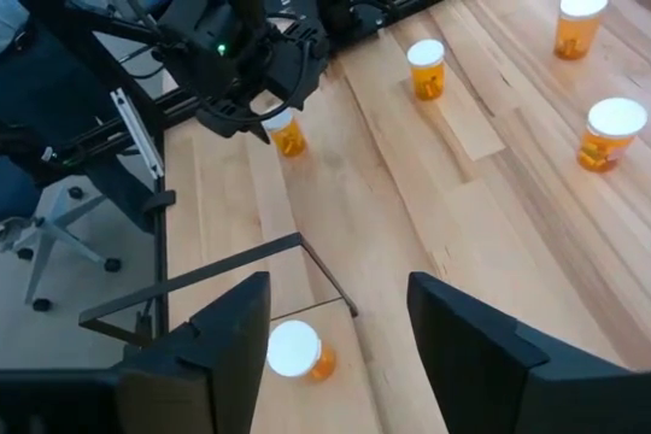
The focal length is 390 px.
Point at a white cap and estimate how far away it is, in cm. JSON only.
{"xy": [294, 341], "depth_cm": 31.9}
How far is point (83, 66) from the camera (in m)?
0.581
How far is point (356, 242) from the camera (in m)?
0.469
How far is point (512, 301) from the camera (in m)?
0.381
